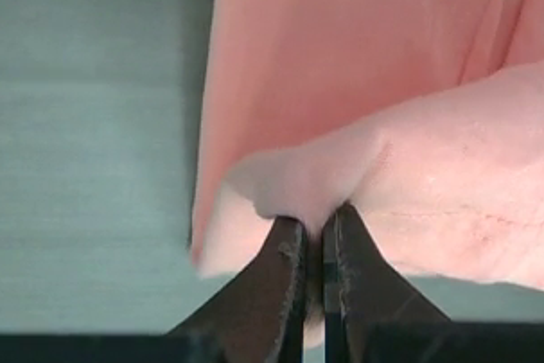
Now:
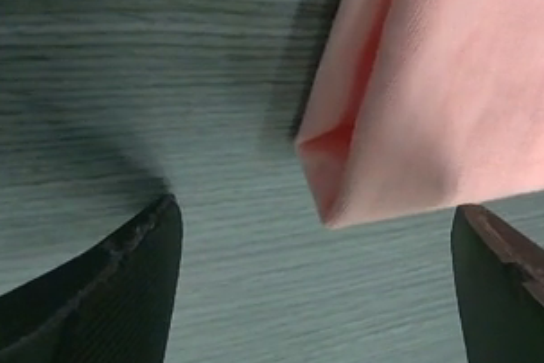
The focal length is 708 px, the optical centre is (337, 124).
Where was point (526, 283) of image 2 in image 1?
on the gripper
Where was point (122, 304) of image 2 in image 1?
on the gripper
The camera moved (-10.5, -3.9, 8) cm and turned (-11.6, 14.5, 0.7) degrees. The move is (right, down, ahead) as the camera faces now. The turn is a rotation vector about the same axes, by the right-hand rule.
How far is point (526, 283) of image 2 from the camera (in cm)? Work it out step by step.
Match in image 1: it moves with the camera, so can't triangulate
Estimated depth ≈ 9.5 cm
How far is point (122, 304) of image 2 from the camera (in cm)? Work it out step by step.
Match in image 1: it moves with the camera, so can't triangulate
Estimated depth ≈ 10.2 cm
